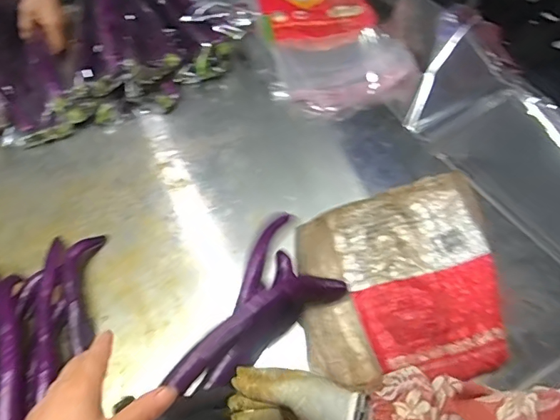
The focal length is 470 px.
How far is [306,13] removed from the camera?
0.910 meters

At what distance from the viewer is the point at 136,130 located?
31.78 inches

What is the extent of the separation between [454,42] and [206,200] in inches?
19.44

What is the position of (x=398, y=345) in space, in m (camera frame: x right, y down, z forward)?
(0.143, 0.163, 0.593)

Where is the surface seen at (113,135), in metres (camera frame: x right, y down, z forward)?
(-0.295, -0.133, 0.809)

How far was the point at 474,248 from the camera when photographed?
64.9 centimetres

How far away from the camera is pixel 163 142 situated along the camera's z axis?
31.20 inches

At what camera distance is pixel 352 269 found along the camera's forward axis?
2.153ft

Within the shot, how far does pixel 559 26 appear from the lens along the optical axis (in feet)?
3.003

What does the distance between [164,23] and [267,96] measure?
0.265 metres

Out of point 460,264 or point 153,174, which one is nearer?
point 460,264

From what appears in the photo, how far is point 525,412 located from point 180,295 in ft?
1.368

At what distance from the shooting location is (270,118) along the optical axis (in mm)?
810

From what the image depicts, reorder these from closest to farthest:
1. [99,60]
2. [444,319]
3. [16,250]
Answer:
[444,319] < [16,250] < [99,60]

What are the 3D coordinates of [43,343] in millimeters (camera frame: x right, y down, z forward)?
(-289, 161, 570)

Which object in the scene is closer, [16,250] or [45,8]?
[16,250]

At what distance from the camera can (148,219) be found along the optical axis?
0.721m

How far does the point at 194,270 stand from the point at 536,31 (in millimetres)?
784

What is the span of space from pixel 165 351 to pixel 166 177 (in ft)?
0.930

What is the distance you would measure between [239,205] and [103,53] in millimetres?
369

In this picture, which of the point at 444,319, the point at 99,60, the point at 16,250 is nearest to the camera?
the point at 444,319

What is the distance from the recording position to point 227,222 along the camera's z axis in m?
0.718
